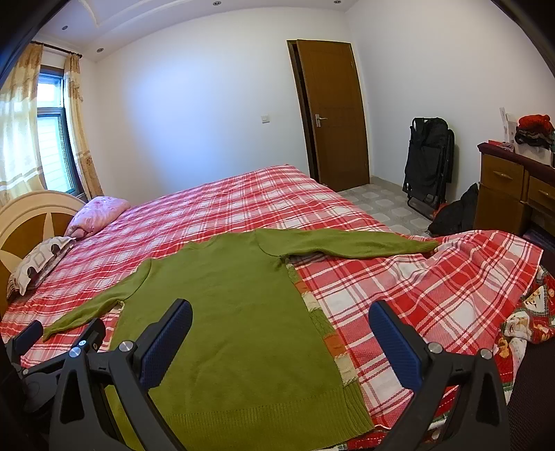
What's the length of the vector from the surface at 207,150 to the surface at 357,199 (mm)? 1773
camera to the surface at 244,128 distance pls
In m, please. 2.134
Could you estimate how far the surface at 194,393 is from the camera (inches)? 8.6
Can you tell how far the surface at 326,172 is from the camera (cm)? 246.4
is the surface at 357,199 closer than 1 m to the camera no
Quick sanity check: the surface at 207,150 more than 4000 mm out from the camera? no
